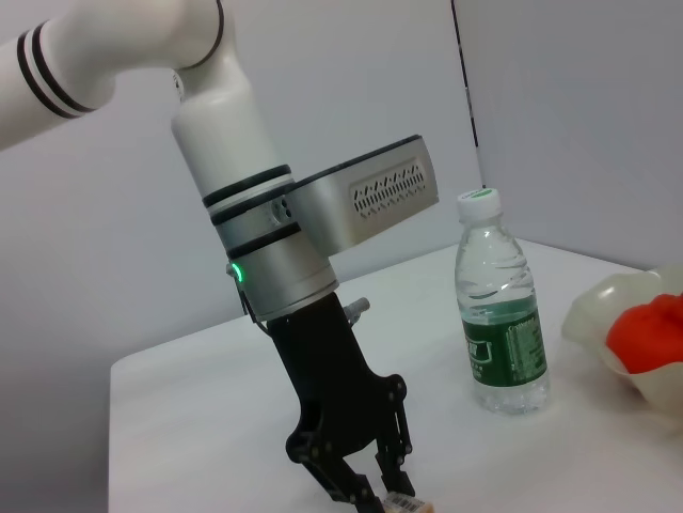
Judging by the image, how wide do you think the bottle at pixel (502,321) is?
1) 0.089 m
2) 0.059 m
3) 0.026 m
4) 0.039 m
2
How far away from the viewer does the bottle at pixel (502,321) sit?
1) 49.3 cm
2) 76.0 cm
1
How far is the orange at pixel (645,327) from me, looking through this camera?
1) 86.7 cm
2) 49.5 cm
2
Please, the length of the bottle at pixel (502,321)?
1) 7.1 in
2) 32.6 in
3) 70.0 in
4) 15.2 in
1
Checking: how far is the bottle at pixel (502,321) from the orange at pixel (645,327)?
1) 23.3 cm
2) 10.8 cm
2
